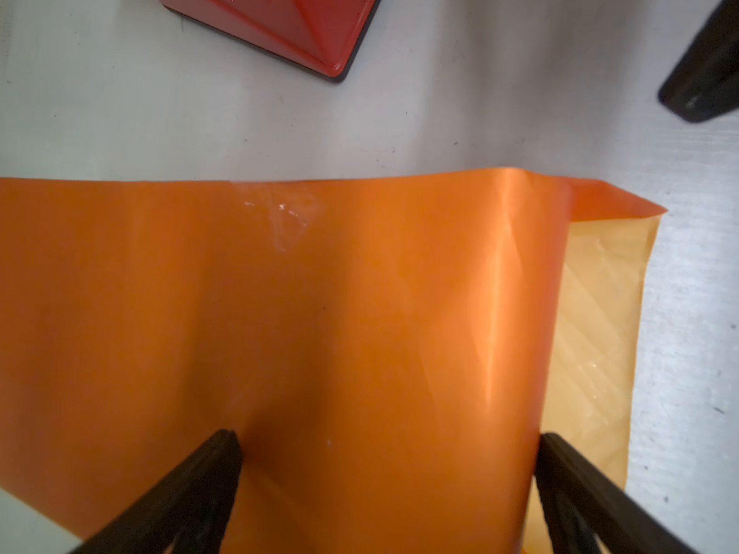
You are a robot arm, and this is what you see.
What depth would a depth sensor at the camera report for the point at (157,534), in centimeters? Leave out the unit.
6.6
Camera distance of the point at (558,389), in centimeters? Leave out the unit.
13.8
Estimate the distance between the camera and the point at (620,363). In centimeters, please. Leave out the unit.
13.1
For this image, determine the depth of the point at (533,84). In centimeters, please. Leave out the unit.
14.7
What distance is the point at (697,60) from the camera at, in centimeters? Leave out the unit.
7.6
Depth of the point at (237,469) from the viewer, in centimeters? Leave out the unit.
9.7
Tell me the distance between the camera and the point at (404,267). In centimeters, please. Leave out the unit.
8.2
